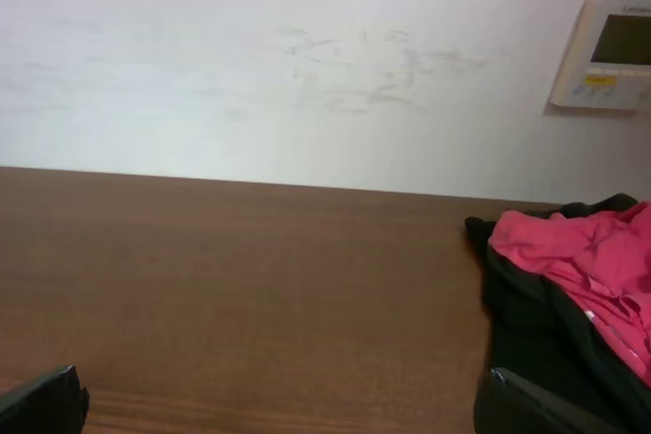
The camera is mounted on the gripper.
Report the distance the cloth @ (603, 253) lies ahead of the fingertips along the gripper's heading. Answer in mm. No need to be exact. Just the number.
272
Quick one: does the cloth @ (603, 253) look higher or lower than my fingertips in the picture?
higher
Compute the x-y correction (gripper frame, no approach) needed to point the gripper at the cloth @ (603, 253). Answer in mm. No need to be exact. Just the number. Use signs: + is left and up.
(-295, -105)
